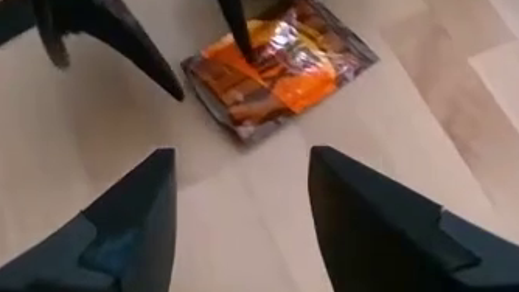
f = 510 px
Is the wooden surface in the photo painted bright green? No, the wooden surface is a pale, light brown colour.
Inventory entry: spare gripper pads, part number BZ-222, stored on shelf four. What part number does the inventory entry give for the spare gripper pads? The part number given for the spare gripper pads is BZ-222.
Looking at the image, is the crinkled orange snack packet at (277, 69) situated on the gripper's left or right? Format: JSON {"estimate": "right"}
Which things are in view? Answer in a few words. Shiny packet, black gripper jaws, dark pointed prongs, wooden surface
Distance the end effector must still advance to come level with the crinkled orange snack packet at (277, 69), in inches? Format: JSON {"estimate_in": 9.1}
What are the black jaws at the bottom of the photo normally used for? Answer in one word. Gripping
